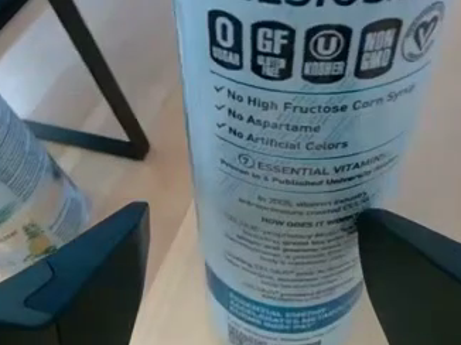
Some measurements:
| required lateral move for the black frame post at (79, 38) | left |
| up-down alignment to the black frame post at (79, 38), tool frame | up by 3.0 cm |
| axial distance tip to the black frame post at (79, 38) | 10.1 cm |
